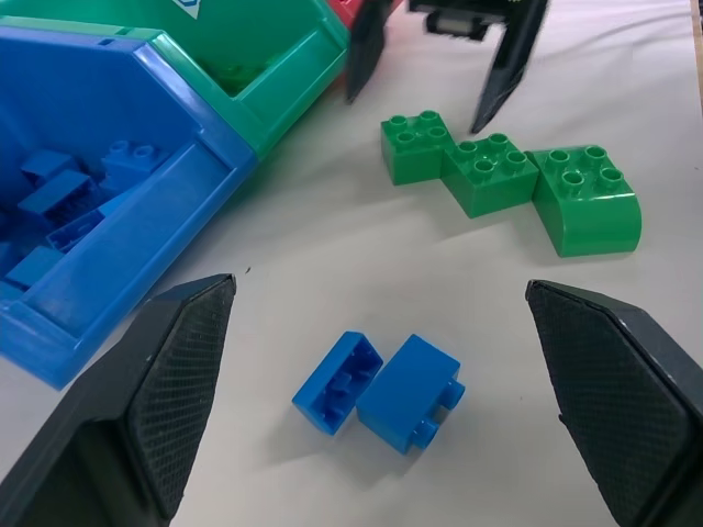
Which sits closer to the camera, the surface at (382, 148) or the surface at (313, 491), in this frame?
surface at (313, 491)

How much farther than the surface at (213, 160) is the surface at (655, 73) from the camera? Use inches. Just the number.
3.0

Is distance camera to the surface at (355, 237) smaller than 6 inches? Write 1 for yes and 0 for no.
0

So how far away from us is the surface at (168, 354) in this picture? Use inches. Just the number.
2.6

